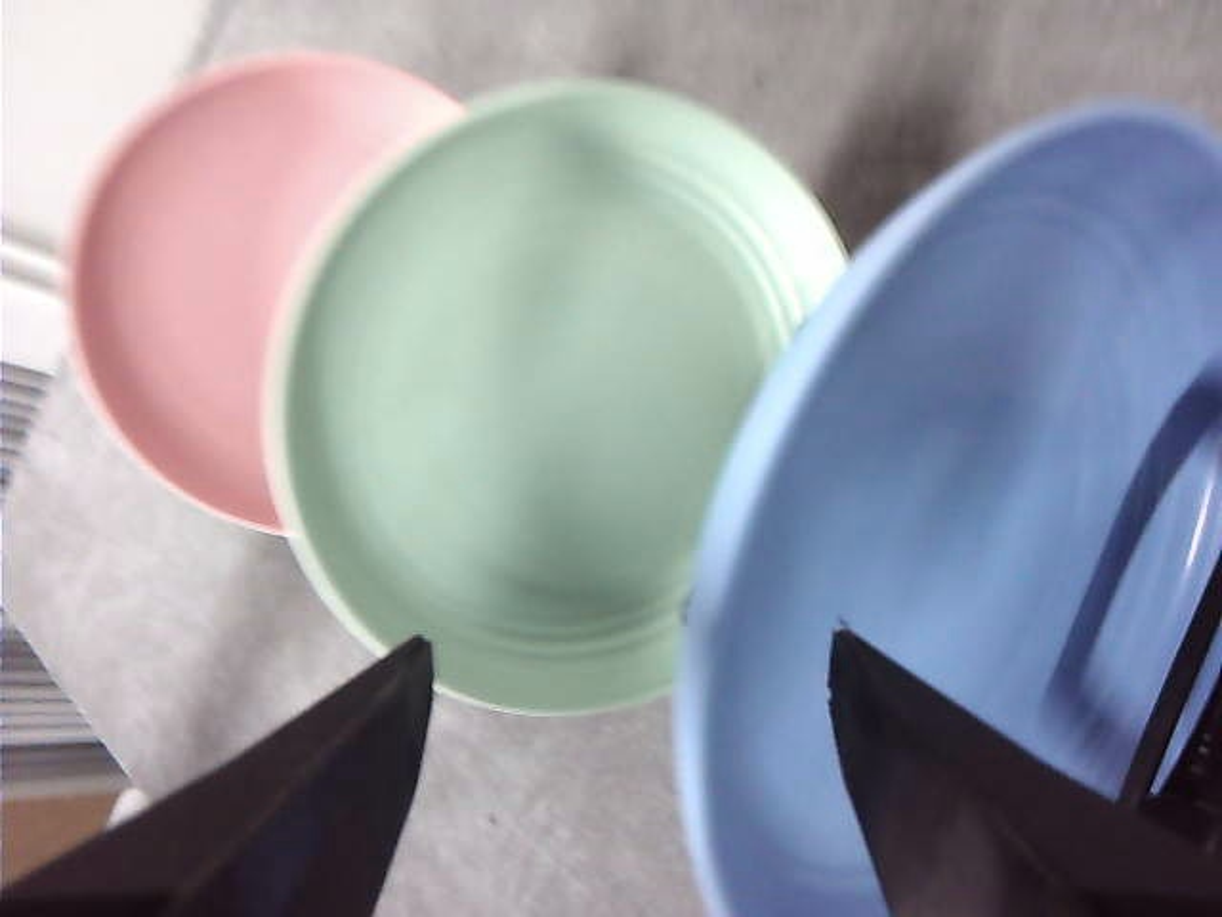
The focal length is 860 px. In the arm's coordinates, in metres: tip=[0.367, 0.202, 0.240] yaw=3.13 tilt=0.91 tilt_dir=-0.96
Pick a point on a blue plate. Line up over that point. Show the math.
Blue plate: pixel (961, 476)
Going straight down, the gripper lands at: (683, 670)
Error right in the picture ≈ 0.027 m
Error up in the picture ≈ 0.044 m
Picture right, in the arm's axes = (cos(yaw), sin(yaw)) = (cos(3.13), sin(3.13)) = (-1.000, 0.012)
Picture up, in the arm's axes = (-sin(yaw), cos(yaw)) = (-0.012, -1.000)
Move = error right · picture right + error up · picture up = 0.027 · (-1.000, 0.012) + 0.044 · (-0.012, -1.000) = (-0.028, -0.044) m
New position = tip + move = (0.367, 0.202) + (-0.028, -0.044) = (0.339, 0.158) m
Length of the move = √((-0.028)² + (-0.044)²) = 0.052 m
Lined up before the move (within 0.02 m)? 0.052 ≥ 0.02, so no
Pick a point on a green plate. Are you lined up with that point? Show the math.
Green plate: pixel (527, 342)
Going straight down, the gripper lands at: (683, 670)
Error right in the picture ≈ -0.102 m
Error up in the picture ≈ 0.113 m
Picture right, in the arm's axes = (cos(yaw), sin(yaw)) = (cos(3.13), sin(3.13)) = (-1.000, 0.012)
Picture up, in the arm's axes = (-sin(yaw), cos(yaw)) = (-0.012, -1.000)
Move = error right · picture right + error up · picture up = -0.102 · (-1.000, 0.012) + 0.113 · (-0.012, -1.000) = (0.101, -0.114) m
New position = tip + move = (0.367, 0.202) + (0.101, -0.114) = (0.468, 0.088) m
Length of the move = √(0.101² + (-0.114)²) = 0.152 m
Lined up (within 0.02 m)? 0.152 ≥ 0.02, so no
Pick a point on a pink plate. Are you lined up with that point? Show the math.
Pink plate: pixel (201, 214)
Going straight down, the gripper lands at: (683, 670)
Error right in the picture ≈ -0.250 m
Error up in the picture ≈ 0.195 m
Picture right, in the arm's axes = (cos(yaw), sin(yaw)) = (cos(3.13), sin(3.13)) = (-1.000, 0.012)
Picture up, in the arm's axes = (-sin(yaw), cos(yaw)) = (-0.012, -1.000)
Move = error right · picture right + error up · picture up = -0.250 · (-1.000, 0.012) + 0.195 · (-0.012, -1.000) = (0.248, -0.198) m
New position = tip + move = (0.367, 0.202) + (0.248, -0.198) = (0.615, 0.004) m
Length of the move = √(0.248² + (-0.198)²) = 0.317 m
Lined up (within 0.02 m)? 0.317 ≥ 0.02, so no
